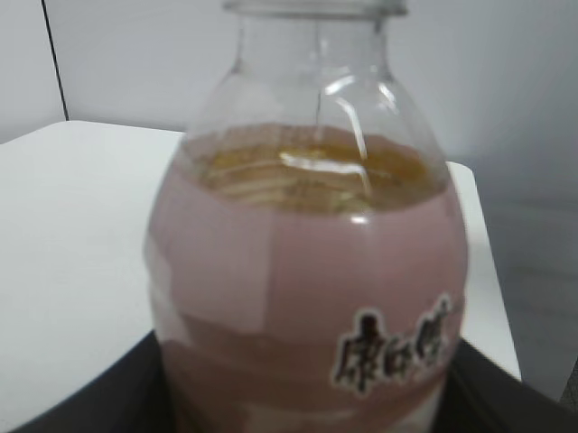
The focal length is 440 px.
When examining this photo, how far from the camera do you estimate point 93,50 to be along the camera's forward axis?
636 millimetres

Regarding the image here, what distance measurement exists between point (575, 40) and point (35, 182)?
585mm

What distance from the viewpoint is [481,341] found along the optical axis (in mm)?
288

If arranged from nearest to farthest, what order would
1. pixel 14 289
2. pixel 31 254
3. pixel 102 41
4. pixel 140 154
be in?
pixel 14 289, pixel 31 254, pixel 140 154, pixel 102 41

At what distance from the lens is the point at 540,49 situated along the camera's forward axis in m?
0.468

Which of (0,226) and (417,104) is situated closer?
(0,226)

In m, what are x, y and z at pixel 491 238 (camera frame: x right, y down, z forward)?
(0.263, 0.048, 0.580)

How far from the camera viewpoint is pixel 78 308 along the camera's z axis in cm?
30.9

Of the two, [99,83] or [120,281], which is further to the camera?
[99,83]

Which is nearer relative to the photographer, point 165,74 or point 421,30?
point 421,30

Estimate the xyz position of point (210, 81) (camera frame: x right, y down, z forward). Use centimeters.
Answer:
(-10.5, -16.1, 59.8)

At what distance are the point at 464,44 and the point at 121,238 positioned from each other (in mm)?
407

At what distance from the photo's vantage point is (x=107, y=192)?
0.467m

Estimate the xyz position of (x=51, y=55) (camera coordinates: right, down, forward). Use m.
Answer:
(-0.348, -0.215, 0.659)

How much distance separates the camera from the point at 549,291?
23.10 inches

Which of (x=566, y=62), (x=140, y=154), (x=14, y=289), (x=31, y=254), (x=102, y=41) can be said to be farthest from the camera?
(x=102, y=41)

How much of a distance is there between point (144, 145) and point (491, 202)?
0.452 m

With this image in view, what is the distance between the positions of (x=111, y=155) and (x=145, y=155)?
4.2 centimetres

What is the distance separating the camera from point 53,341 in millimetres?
282

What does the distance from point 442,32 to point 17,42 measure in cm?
55.3

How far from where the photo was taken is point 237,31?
558 mm

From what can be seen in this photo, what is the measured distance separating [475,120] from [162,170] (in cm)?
37.0

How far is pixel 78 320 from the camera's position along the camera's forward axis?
11.76 inches
